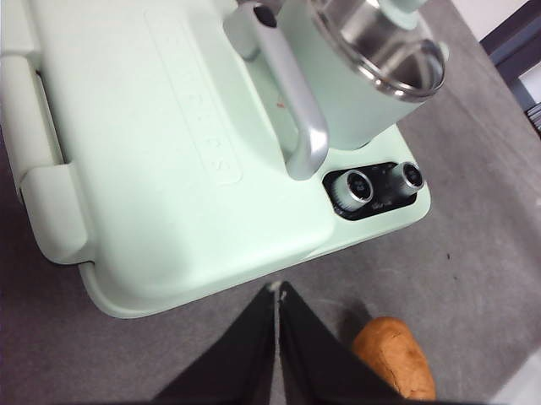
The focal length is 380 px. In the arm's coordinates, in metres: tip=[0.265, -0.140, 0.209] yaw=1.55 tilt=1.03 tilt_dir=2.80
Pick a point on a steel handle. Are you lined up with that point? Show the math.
Steel handle: pixel (292, 100)
Going straight down, the gripper lands at: (151, 384)
Gap right in the image ≈ 0.037 m
Gap up in the image ≈ 0.161 m
Image right, in the arm's axes = (cos(yaw), sin(yaw)) = (cos(1.55), sin(1.55)) = (0.021, 1.000)
Image up, in the arm's axes = (-sin(yaw), cos(yaw)) = (-1.000, 0.021)
Move = gap right × image right + gap up × image up = 0.037 × (0.021, 1.000) + 0.161 × (-1.000, 0.021) = (-0.160, 0.040) m
New position = tip + move = (0.265, -0.140) + (-0.160, 0.040) = (0.105, -0.100) m
Distance to move = √((-0.160)² + 0.040²) = 0.165 m
Lined up (within 0.02 m)? 0.165 ≥ 0.02, so no
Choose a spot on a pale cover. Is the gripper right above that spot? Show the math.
Pale cover: pixel (152, 152)
Going straight down, the gripper lands at: (151, 384)
Gap right in the image ≈ -0.041 m
Gap up in the image ≈ 0.110 m
Image right, in the arm's axes = (cos(yaw), sin(yaw)) = (cos(1.55), sin(1.55)) = (0.021, 1.000)
Image up, in the arm's axes = (-sin(yaw), cos(yaw)) = (-1.000, 0.021)
Move = gap right × image right + gap up × image up = -0.041 × (0.021, 1.000) + 0.110 × (-1.000, 0.021) = (-0.111, -0.039) m
New position = tip + move = (0.265, -0.140) + (-0.111, -0.039) = (0.154, -0.179) m
Distance to move = √((-0.111)² + (-0.039)²) = 0.118 m
Lined up (within 0.02 m)? 0.118 ≥ 0.02, so no
